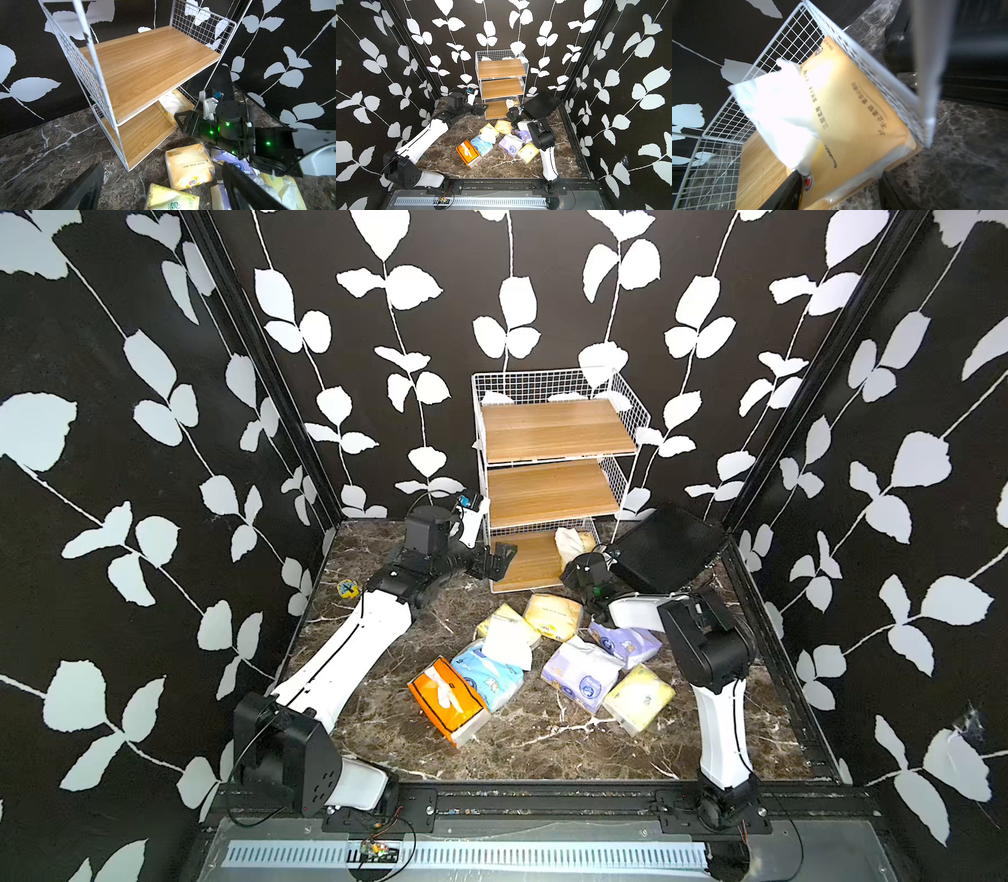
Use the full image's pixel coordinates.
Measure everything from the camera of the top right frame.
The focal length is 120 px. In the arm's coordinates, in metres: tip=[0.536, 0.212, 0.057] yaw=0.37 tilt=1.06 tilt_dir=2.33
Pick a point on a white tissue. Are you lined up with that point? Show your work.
White tissue: pixel (781, 108)
Spot straight below the gripper: (839, 175)
Gap right in the picture ~ -0.030 m
Gap up in the picture ~ 0.046 m
Picture right, in the arm's axes = (cos(yaw), sin(yaw)) = (cos(0.37), sin(0.37)) = (0.932, 0.362)
Picture up, in the arm's axes = (-sin(yaw), cos(yaw)) = (-0.362, 0.932)
Move = gap right * picture right + gap up * picture up = -0.030 * (0.932, 0.362) + 0.046 * (-0.362, 0.932) = (-0.045, 0.032) m
Goal = tip + move = (0.536, 0.212) + (-0.045, 0.032) = (0.491, 0.244) m
Distance to move = sqrt((-0.045)**2 + 0.032**2) = 0.055 m
Lined up (within 0.02 m)? 0.055 >= 0.02, so no
